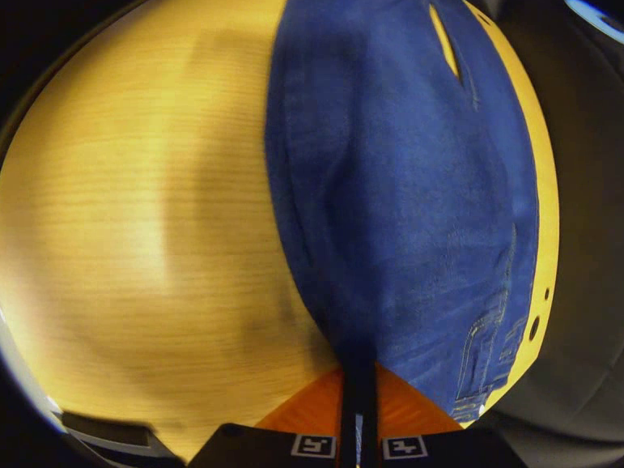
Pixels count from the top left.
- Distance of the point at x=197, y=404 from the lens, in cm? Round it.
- approximately 9 cm
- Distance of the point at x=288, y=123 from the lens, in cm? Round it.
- approximately 12 cm
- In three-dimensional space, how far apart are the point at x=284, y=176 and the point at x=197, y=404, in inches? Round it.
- approximately 5 in
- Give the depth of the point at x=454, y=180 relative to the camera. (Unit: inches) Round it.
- approximately 6 in
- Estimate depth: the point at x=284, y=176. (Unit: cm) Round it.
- approximately 12 cm
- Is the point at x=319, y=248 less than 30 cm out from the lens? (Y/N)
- Y
